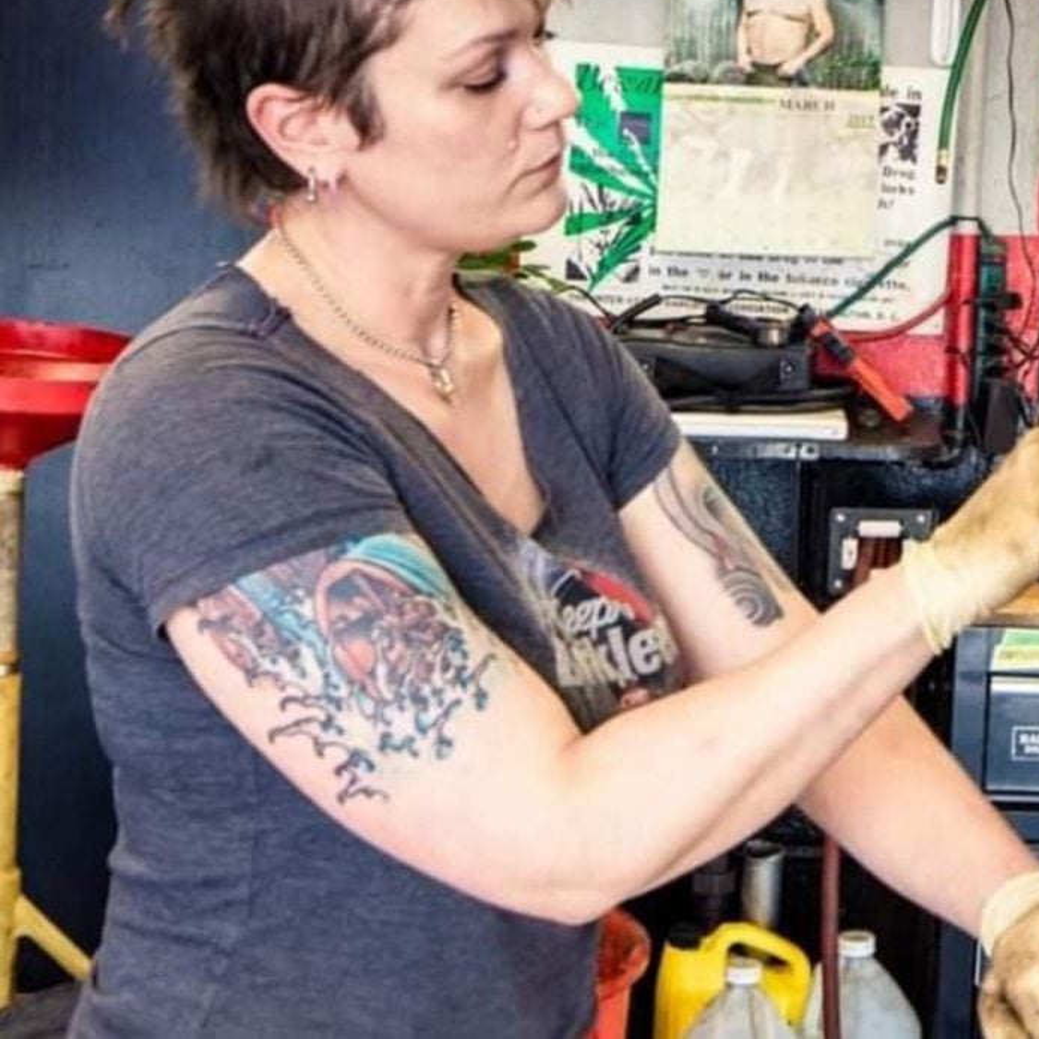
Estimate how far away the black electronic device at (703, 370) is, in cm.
270.3
